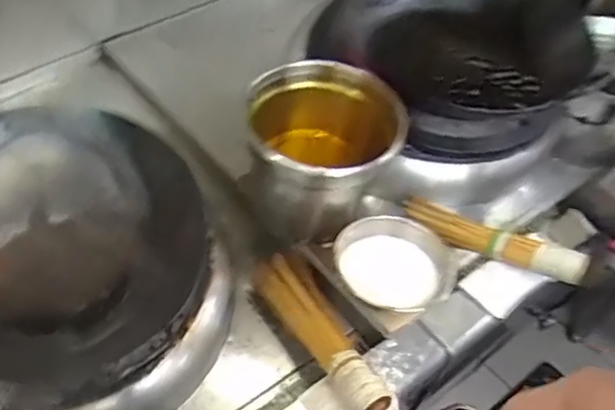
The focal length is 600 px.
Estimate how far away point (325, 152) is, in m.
0.854
